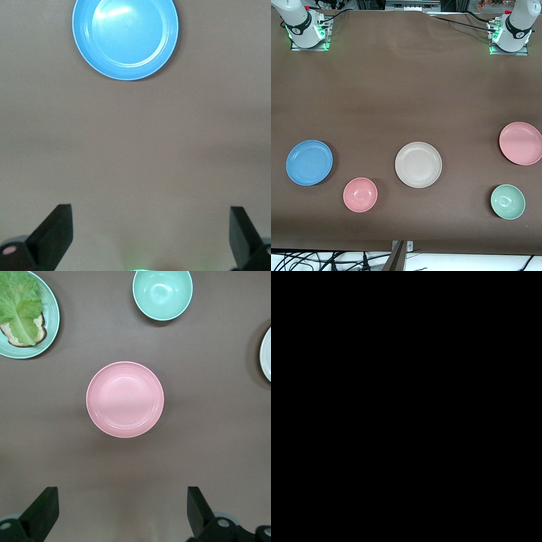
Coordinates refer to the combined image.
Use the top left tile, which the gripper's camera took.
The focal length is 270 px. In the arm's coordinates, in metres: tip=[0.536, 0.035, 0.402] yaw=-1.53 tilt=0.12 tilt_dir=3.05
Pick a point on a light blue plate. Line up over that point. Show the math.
Light blue plate: at (124, 24)
Where the gripper would land: (166, 99)
Gap right in the image ≈ -0.078 m
Gap up in the image ≈ 0.148 m
Image right, in the arm's axes = (cos(yaw), sin(yaw)) = (cos(-1.53), sin(-1.53)) = (0.041, -0.999)
Image up, in the arm's axes = (-sin(yaw), cos(yaw)) = (0.999, 0.041)
Move = gap right × image right + gap up × image up = -0.078 × (0.041, -0.999) + 0.148 × (0.999, 0.041) = (0.145, 0.084) m
New position = tip + move = (0.536, 0.035) + (0.145, 0.084) = (0.681, 0.119) m
Length of the move = √(0.145² + 0.084²) = 0.168 m
Lined up before the move (within 0.02 m)? 0.168 ≥ 0.02, so no
